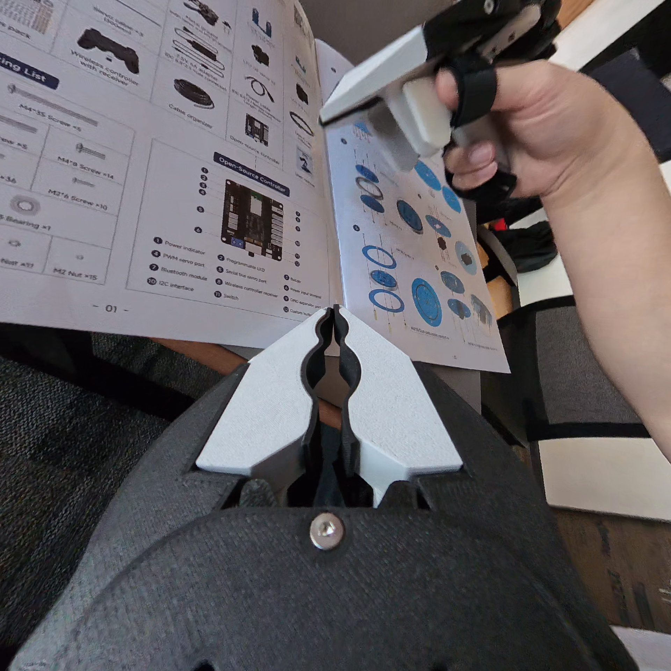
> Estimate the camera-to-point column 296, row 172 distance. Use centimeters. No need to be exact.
17 centimetres
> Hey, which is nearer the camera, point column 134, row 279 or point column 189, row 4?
point column 134, row 279
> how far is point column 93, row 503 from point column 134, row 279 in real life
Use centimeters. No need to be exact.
79 centimetres
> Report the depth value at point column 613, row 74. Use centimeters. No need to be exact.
55 centimetres
